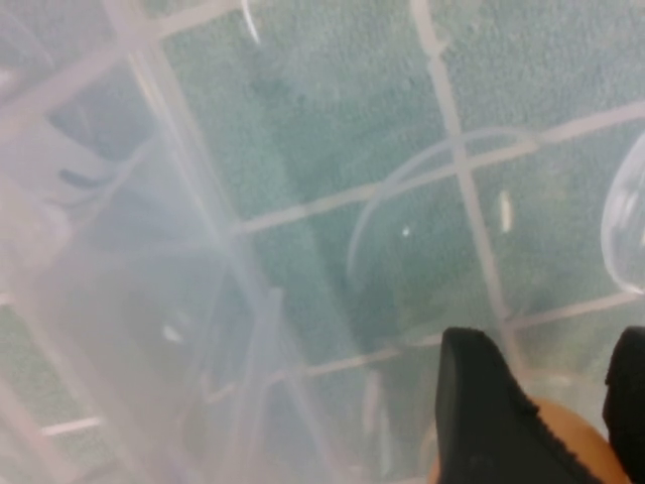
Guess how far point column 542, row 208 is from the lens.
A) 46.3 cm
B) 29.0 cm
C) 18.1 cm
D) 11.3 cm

D

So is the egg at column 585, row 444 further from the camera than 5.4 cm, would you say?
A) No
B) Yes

B

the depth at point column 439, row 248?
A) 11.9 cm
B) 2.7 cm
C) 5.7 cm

A

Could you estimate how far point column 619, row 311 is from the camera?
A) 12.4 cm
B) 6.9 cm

A

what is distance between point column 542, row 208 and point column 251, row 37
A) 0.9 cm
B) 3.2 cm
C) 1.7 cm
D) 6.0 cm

D

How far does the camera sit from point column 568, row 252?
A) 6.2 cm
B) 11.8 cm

B

